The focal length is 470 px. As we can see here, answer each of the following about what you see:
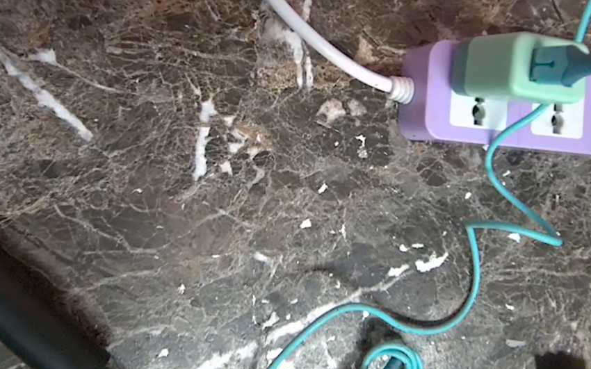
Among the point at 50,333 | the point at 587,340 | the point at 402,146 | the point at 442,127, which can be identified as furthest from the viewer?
the point at 587,340

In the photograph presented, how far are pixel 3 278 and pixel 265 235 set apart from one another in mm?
120

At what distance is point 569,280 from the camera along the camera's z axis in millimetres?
300

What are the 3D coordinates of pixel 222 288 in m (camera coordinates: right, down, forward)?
(-0.038, 0.050, 0.251)

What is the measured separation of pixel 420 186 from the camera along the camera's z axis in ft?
0.89

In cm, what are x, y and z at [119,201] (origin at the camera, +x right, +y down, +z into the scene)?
(-8.7, 0.7, 23.6)

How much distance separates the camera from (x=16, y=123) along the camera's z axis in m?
0.22

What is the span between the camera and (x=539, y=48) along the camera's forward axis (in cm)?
18.7

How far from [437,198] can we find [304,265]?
0.285ft

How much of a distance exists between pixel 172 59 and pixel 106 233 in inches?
3.44

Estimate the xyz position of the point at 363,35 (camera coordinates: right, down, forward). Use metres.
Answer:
(0.039, -0.079, 0.256)

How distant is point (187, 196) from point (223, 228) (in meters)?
0.02

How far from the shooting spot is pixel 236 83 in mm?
243

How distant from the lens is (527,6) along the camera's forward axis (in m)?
0.28

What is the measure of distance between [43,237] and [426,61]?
205mm

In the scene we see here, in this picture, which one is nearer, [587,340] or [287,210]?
[287,210]

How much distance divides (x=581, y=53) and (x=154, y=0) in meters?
0.19

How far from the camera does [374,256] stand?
269mm

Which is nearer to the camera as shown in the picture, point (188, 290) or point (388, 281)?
point (188, 290)

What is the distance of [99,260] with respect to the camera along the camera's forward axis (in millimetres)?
236

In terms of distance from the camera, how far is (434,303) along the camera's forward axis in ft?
0.92

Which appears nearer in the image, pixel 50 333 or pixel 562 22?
pixel 50 333

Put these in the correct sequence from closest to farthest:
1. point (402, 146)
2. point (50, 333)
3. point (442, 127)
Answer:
1. point (50, 333)
2. point (442, 127)
3. point (402, 146)
